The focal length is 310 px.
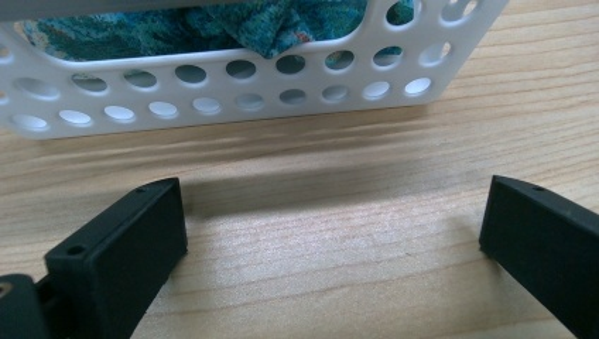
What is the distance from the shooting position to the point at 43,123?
0.099 metres

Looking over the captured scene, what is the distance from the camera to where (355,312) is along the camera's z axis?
0.289 feet

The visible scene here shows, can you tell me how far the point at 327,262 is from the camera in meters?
0.094

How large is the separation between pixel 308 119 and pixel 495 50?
90 mm

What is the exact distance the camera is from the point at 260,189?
0.343ft

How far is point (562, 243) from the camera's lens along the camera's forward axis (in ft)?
0.205

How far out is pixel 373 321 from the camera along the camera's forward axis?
87mm

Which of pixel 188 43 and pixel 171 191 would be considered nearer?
pixel 171 191

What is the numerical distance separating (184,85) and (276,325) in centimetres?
7.3

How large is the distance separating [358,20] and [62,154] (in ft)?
0.366

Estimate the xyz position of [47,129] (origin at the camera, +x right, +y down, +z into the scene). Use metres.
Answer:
(-0.083, -0.013, 0.099)

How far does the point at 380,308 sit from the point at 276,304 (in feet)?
0.100

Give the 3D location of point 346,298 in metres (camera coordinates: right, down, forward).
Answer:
(0.014, 0.038, 0.090)

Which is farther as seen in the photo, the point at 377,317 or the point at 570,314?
the point at 377,317

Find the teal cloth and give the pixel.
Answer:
(212, 27)

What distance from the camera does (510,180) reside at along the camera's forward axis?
0.258 ft

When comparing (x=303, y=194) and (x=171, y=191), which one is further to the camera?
(x=303, y=194)

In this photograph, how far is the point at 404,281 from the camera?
92 millimetres
